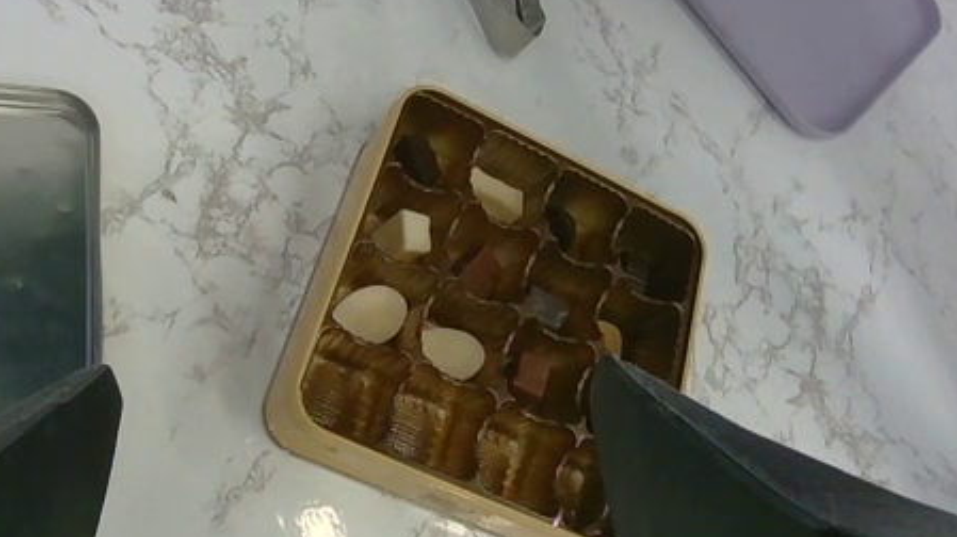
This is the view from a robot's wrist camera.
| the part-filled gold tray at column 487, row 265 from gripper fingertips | 28 cm |
